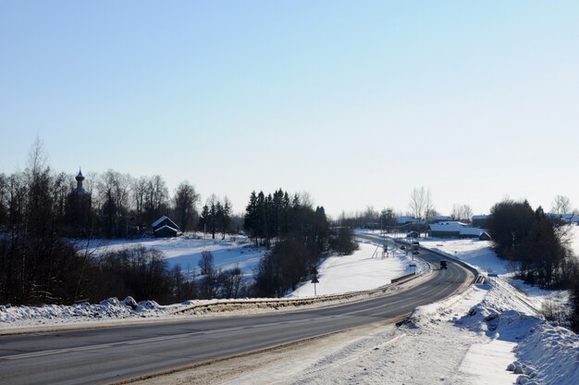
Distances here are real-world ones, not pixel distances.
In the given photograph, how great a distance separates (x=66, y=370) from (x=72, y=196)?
39087 millimetres

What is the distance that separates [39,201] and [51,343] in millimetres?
16223

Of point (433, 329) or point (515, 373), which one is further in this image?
point (433, 329)

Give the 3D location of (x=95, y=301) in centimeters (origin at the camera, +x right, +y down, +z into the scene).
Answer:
(-1101, 618, 2988)

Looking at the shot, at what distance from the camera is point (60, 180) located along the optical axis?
102 ft

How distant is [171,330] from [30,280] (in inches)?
479

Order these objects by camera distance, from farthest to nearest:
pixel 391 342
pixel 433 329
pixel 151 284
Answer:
pixel 151 284, pixel 433 329, pixel 391 342

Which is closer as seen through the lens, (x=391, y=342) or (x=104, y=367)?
(x=104, y=367)

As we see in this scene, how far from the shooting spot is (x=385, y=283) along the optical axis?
72438 millimetres

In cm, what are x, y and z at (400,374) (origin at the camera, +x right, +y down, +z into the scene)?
(225, 370, 1070)

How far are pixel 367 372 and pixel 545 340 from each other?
25.6 feet

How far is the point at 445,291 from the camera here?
2189 inches

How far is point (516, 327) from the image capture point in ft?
68.8

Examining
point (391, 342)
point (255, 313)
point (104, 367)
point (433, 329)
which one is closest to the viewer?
point (104, 367)

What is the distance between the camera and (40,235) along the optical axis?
2638 centimetres

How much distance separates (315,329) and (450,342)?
225 inches

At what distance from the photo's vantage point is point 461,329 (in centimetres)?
2269

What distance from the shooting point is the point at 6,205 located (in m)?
29.4

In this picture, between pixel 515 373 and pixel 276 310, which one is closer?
pixel 515 373

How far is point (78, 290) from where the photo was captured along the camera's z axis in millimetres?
28031

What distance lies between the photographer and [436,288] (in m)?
58.8

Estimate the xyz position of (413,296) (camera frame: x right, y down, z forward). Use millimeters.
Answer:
(11522, 9638, 48688)

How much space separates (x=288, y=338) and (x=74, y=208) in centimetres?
2739
